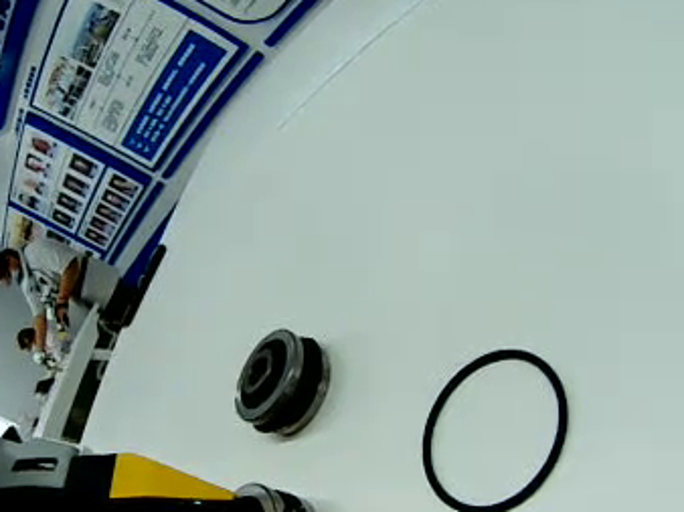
Comparing pixel 349,106 with pixel 529,86, the object at greater depth is pixel 349,106.
The depth of pixel 134,490 is 4.8 inches.
Pixel 211,306 and pixel 349,106 sit about 7.8 inches from each other.
Comparing pixel 219,3 and pixel 211,306, the smaller distance from the camera belongs to pixel 211,306.
